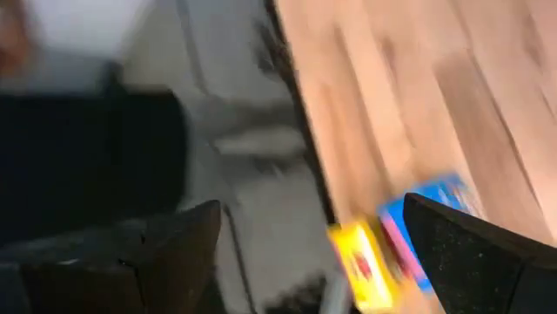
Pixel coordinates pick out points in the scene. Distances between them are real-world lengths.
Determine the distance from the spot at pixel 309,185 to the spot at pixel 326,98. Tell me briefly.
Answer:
roughly 139 millimetres
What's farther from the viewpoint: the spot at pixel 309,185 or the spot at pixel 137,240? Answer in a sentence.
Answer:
The spot at pixel 309,185 is further away.
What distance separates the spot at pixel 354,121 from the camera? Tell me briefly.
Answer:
Depth: 388 millimetres.
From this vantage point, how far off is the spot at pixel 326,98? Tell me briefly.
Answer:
Approximately 418 millimetres.
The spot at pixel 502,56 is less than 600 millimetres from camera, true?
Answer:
Yes
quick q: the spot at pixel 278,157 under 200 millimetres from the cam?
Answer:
No
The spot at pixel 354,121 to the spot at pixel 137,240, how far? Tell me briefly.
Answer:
Just about 353 millimetres.
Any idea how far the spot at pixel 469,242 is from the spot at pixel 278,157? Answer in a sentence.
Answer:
They're about 450 millimetres apart.
